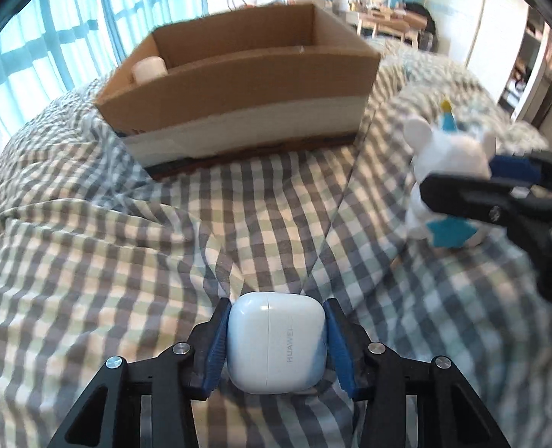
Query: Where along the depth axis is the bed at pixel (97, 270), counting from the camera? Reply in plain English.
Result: The camera sees the bed at pixel (97, 270) at a depth of 11.8 cm.
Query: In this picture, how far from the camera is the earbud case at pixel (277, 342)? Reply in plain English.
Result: The scene depth at the earbud case at pixel (277, 342) is 8.7 cm.
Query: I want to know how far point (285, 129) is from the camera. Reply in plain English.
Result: From the lens, point (285, 129) is about 18.6 cm away.
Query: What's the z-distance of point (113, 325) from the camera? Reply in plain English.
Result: From where the picture was taken, point (113, 325) is about 9.3 cm away.
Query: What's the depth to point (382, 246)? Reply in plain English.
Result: Judging by eye, point (382, 246) is 15.1 cm from the camera.
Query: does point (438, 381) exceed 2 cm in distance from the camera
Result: Yes
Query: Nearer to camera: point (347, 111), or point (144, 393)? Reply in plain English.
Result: The nearer to the camera, of point (347, 111) and point (144, 393), is point (144, 393).
